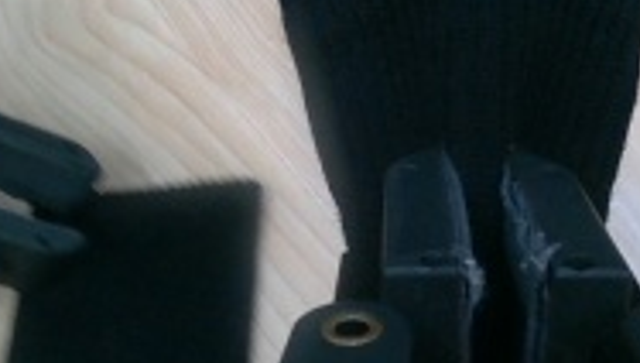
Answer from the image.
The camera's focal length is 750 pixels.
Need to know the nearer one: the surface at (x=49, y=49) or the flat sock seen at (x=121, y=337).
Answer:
The flat sock seen at (x=121, y=337)
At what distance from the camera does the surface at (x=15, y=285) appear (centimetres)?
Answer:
Around 22.1 cm
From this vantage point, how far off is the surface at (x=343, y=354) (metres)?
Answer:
Around 0.069 m
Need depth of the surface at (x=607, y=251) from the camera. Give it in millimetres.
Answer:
Around 76 mm
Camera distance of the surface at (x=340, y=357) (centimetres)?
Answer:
Around 6.9 cm
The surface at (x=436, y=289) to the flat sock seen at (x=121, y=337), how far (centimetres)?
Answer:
Around 16.9 cm
